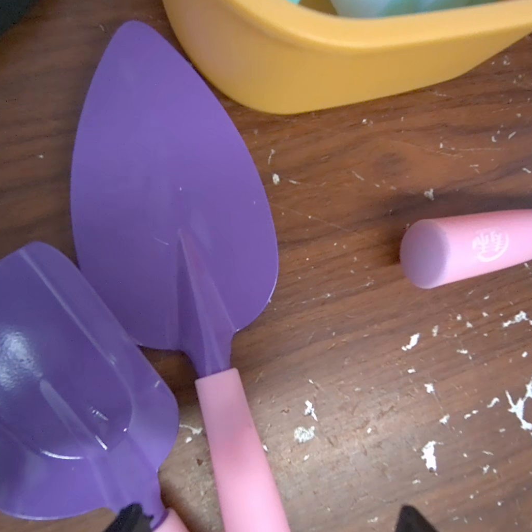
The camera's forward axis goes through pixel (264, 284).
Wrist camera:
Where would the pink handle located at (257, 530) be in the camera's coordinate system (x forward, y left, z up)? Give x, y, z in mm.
123, 3, -71
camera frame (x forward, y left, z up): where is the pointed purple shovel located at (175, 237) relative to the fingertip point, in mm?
34, 34, 77
